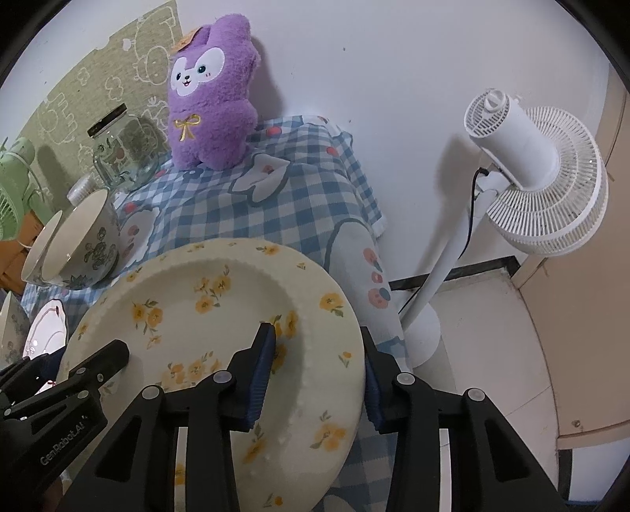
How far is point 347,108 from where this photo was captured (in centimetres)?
34.2

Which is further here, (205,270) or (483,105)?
(483,105)

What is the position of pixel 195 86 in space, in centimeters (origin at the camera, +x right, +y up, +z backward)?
(-13.7, 21.4, -19.7)

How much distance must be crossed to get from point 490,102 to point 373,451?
0.407 metres

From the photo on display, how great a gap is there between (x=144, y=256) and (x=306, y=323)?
0.203 m

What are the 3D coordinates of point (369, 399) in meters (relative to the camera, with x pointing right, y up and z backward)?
(0.021, -0.050, -0.082)

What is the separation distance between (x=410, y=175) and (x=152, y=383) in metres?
0.552

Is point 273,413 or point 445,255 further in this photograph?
point 445,255

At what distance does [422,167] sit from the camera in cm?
45.6

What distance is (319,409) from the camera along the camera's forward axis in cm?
8.4

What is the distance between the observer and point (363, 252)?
17.6 centimetres

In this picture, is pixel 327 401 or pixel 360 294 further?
pixel 360 294

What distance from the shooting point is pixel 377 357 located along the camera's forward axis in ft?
0.303

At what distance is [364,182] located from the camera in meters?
0.412

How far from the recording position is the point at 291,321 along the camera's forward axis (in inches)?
4.75

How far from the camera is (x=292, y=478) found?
6.3 cm

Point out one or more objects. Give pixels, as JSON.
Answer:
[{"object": "white floor fan", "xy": [532, 158]}, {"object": "large green-rimmed bowl", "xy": [79, 236]}]

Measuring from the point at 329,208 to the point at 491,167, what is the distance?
0.994 ft
